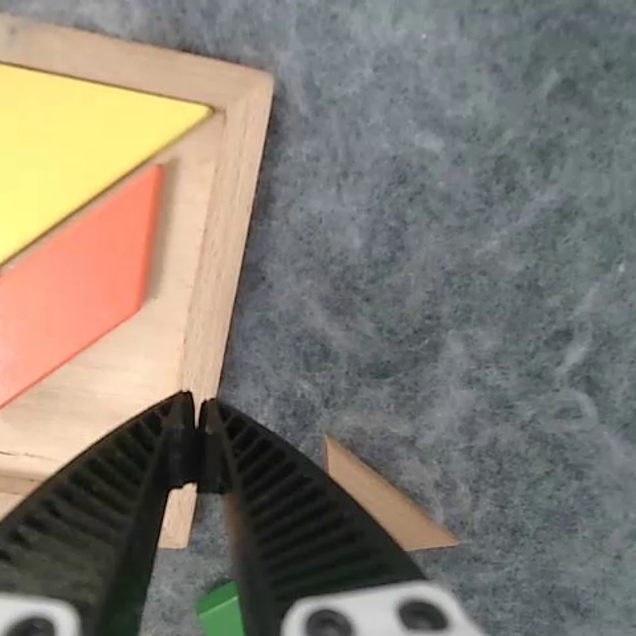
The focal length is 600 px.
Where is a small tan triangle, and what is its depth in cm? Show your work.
Location: (386, 504)
Edges: (324, 456), (436, 548)
Size in pixels = √((436 − 324)² + (548 − 456)²) = 145 px
Physical size ≈ 4.0 cm
Distance = focal length × physical size ÷ size in pixels = 600 × 4.0 ÷ 145 = 16.6 cm
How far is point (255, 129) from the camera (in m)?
0.15
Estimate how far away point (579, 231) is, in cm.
15.9
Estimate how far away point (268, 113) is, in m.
0.15
